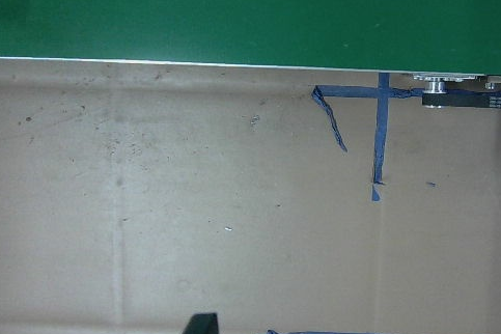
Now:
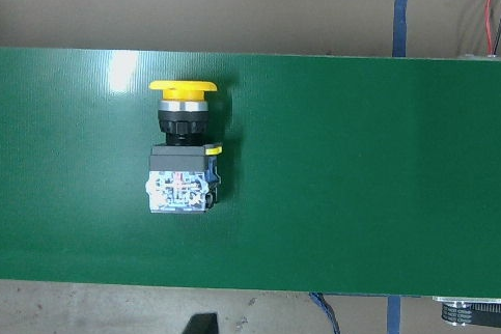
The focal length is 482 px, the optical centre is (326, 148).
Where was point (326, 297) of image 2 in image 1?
[325, 97]
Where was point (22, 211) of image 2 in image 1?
[71, 1]
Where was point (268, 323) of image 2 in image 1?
[277, 119]
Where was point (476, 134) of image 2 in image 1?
out of view
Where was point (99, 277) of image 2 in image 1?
[138, 56]
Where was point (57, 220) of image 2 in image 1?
[101, 8]
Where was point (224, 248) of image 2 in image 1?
[242, 32]
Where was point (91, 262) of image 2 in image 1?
[132, 44]
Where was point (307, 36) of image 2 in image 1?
out of view
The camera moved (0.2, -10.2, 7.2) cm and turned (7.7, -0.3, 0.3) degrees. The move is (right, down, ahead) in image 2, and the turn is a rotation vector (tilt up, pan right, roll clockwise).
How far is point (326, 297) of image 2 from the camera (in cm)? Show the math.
In image 1: (325, 97)
Lens distortion: small
Without the rotation = (325, 97) rotated by (-7.7, 0.3, -0.3) degrees = (327, 162)
Shift in y = 162 − 297 = -135 px
Pixels from centre = 162 − 148 = 14 px
Depth = (focal length × move down − pixels from centre × move ahead) / shift = (482 × (-10.2) − 14 × 7.2) / (-135) = (-4916.4 − 100.8) / (-135) = -5017.2 / (-135) = 37.2 cm
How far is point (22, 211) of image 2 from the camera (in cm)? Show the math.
In image 1: (71, 1)
Lens distortion: small
Without the rotation = (71, 1) rotated by (-7.7, 0.3, -0.3) degrees = (81, 71)
Shift in y = 71 − 211 = -140 px
Pixels from centre = 71 − 148 = -77 px
Depth = (focal length × move down − pixels from centre × move ahead) / shift = (482 × (-10.2) − (-77) × 7.2) / (-140) = (-4916.4 − (-554.4)) / (-140) = -4362 / (-140) = 31.2 cm
